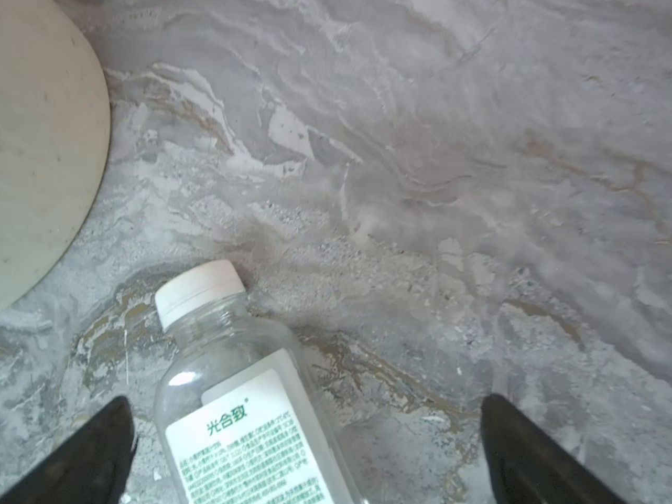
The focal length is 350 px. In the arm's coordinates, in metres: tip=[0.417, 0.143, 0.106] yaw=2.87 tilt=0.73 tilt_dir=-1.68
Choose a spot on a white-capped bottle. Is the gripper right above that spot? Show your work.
White-capped bottle: pixel (258, 464)
Going straight down, the gripper lands at: (326, 365)
Offset right in the picture ≈ -0.024 m
Offset up in the picture ≈ -0.029 m
Picture right, in the arm's axes = (cos(yaw), sin(yaw)) = (cos(2.87), sin(2.87)) = (-0.963, 0.268)
Picture up, in the arm's axes = (-sin(yaw), cos(yaw)) = (-0.268, -0.963)
Move = offset right * picture right + offset up * picture up = -0.024 * (-0.963, 0.268) + (-0.029) * (-0.268, -0.963) = (0.031, 0.021) m
New position = tip + move = (0.417, 0.143) + (0.031, 0.021) = (0.448, 0.164) m
Distance to move = sqrt(0.031^2 + 0.021^2) = 0.037 m
Lined up (within 0.02 m)? 0.037 >= 0.02, so no
